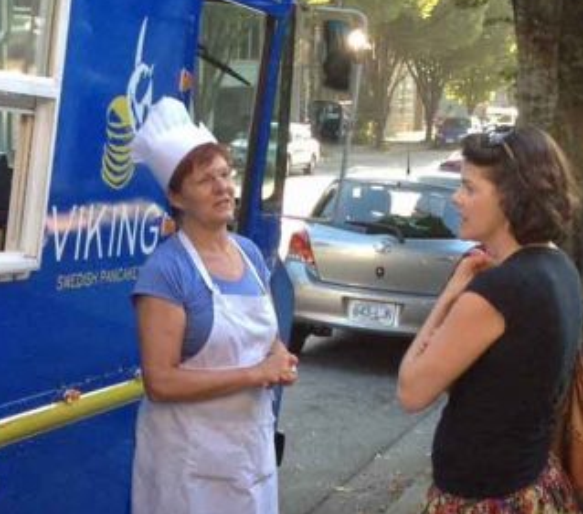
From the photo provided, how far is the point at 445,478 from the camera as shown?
386 centimetres

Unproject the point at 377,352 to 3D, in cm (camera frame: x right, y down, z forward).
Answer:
(76, 85, 1422)

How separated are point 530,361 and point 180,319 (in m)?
1.00

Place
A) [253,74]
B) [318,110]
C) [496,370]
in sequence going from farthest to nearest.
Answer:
1. [318,110]
2. [253,74]
3. [496,370]

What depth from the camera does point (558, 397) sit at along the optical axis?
12.7 ft

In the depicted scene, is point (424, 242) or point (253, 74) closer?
point (253, 74)

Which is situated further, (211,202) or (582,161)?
(582,161)

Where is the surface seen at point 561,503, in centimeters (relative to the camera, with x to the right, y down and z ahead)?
(67, 61, 394)

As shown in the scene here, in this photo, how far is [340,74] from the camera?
761 cm

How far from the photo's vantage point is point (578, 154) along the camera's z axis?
470 inches

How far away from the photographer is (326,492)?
355 inches

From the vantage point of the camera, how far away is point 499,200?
12.3 feet

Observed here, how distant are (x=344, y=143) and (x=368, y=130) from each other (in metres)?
63.0

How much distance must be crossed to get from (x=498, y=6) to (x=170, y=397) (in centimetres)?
6572

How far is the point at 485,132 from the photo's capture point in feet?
13.0

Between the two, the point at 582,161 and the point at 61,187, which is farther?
the point at 582,161

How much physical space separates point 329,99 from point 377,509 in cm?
229

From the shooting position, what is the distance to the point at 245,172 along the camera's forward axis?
6.74 meters

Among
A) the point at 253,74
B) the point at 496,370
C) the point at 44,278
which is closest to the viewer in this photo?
the point at 496,370

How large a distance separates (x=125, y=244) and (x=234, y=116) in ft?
4.91

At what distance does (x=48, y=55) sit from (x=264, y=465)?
1.30 meters

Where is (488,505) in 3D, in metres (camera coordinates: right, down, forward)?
(0.47, 0.60, 3.81)

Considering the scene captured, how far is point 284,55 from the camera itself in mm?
7044
